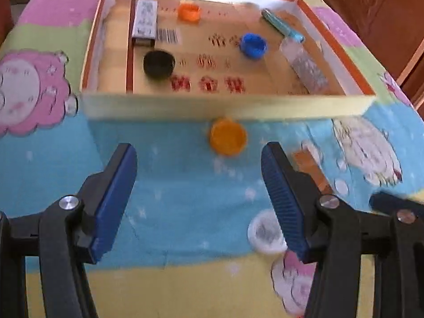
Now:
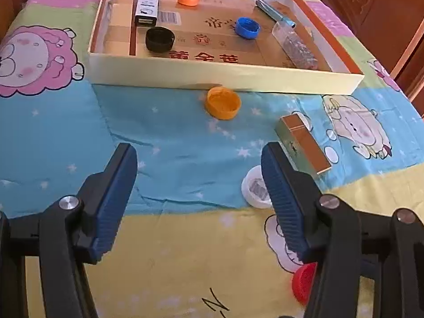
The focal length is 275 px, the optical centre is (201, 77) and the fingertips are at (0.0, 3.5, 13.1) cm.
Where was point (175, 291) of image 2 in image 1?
out of view
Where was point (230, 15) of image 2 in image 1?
[234, 30]
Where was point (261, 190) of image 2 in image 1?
[268, 234]
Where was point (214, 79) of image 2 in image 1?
[218, 108]
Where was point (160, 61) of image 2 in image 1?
[160, 90]
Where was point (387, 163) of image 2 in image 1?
[398, 190]
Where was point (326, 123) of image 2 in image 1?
[337, 151]
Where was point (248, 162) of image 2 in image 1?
[255, 205]
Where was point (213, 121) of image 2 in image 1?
[218, 158]
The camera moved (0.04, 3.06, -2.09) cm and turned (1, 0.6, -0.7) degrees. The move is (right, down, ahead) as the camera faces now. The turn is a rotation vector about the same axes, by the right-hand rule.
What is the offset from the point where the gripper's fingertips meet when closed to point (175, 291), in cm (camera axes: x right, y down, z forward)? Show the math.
Same point in image 1: out of view, so can't triangulate
Depth by eye ≈ 12.0 cm
Right of the camera ≈ -1.4 cm
Down from the camera ≈ 12.1 cm
From the fingertips = (right, down, depth) - fingertips = (-1.4, 12.1, 12.0) - (0.0, 3.5, 13.1) = (-1.4, 8.6, -1.1) cm
If I closed now, would that point be between the fingertips? no
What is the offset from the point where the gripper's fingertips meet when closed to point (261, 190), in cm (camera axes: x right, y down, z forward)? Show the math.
Same point in image 1: (268, 234)
Lens distortion: too large to triangulate
Depth by eye ≈ 18.5 cm
Right of the camera ≈ 4.4 cm
Down from the camera ≈ 8.2 cm
From the fingertips = (right, down, depth) - fingertips = (4.4, 8.2, 18.5) - (0.0, 3.5, 13.1) = (4.4, 4.7, 5.4) cm
If I closed now, would that point be between the fingertips? no
